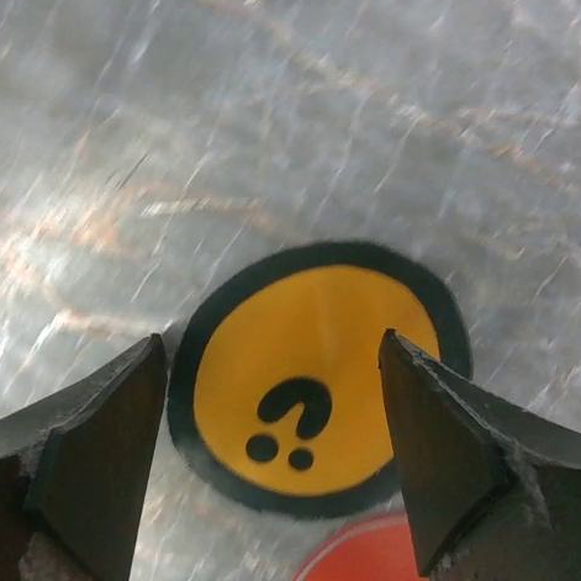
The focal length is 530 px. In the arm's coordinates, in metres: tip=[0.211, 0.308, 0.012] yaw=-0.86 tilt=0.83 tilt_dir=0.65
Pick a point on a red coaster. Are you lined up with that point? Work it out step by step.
Red coaster: at (366, 555)
Where the gripper would land if lowered vertically: (271, 343)
Error right in the picture ≈ 0.030 m
Error up in the picture ≈ -0.067 m
Picture right, in the arm's axes = (cos(yaw), sin(yaw)) = (cos(-0.86), sin(-0.86)) = (0.652, -0.758)
Picture up, in the arm's axes = (-sin(yaw), cos(yaw)) = (0.758, 0.652)
Move = error right * picture right + error up * picture up = 0.030 * (0.652, -0.758) + (-0.067) * (0.758, 0.652) = (-0.031, -0.066) m
New position = tip + move = (0.211, 0.308) + (-0.031, -0.066) = (0.180, 0.242) m
Length of the move = sqrt((-0.031)^2 + (-0.066)^2) = 0.073 m
Lined up (within 0.02 m)? 0.073 >= 0.02, so no
